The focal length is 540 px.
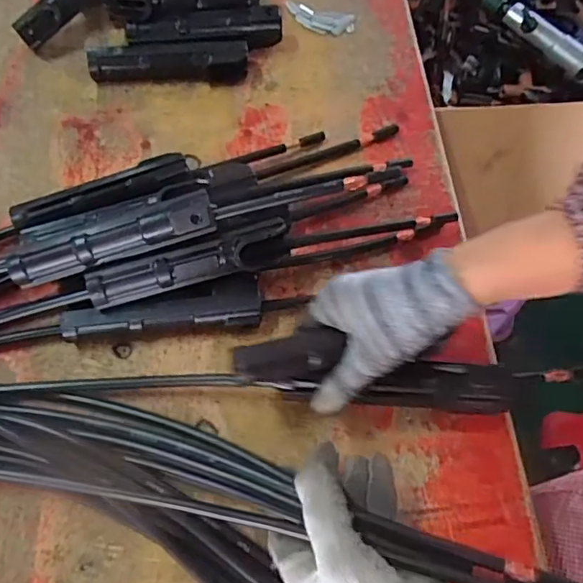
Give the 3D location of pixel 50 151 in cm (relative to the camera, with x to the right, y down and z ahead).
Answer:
(-23.2, -13.5, 51.0)

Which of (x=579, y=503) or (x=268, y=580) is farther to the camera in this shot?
(x=579, y=503)

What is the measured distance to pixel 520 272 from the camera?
0.320m

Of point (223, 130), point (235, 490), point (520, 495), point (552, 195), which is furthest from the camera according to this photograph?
point (552, 195)

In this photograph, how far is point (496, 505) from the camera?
399 millimetres

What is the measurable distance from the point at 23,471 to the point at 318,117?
16.13 inches

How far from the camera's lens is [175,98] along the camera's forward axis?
0.548 meters

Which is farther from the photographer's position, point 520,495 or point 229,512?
point 520,495

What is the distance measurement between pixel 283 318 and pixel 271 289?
3.2 centimetres

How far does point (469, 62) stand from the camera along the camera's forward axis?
85.8 cm

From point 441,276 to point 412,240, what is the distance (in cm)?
17.5

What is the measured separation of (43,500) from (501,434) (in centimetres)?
34.3

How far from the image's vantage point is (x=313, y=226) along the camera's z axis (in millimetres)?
490

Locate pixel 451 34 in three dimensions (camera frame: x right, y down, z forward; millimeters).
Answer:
(229, -373, 835)

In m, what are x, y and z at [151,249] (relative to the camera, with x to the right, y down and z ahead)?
(-0.105, -0.031, 0.398)

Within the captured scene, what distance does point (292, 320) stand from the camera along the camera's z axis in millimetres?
444

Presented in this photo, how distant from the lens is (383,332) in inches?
13.03

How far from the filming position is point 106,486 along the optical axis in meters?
0.355

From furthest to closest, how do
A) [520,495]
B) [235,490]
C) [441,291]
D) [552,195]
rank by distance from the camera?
1. [552,195]
2. [520,495]
3. [235,490]
4. [441,291]

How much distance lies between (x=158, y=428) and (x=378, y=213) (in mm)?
271

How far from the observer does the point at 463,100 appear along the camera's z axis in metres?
0.798

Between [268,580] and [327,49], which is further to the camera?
[327,49]

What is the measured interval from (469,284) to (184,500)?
22.6 cm
